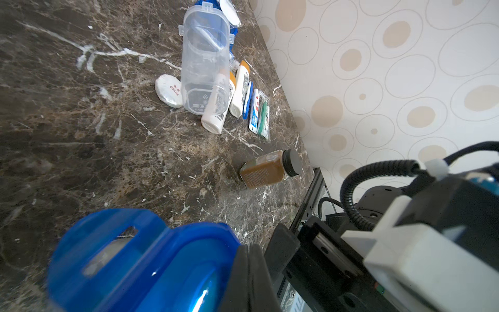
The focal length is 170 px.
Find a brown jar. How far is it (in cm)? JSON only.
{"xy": [271, 168], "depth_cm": 29.2}
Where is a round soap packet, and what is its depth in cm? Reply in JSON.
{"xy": [167, 85], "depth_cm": 24.7}
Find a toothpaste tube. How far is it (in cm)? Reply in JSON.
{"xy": [253, 115], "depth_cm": 40.3}
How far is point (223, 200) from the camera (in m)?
0.288
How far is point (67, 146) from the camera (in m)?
0.163
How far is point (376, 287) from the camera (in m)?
0.112
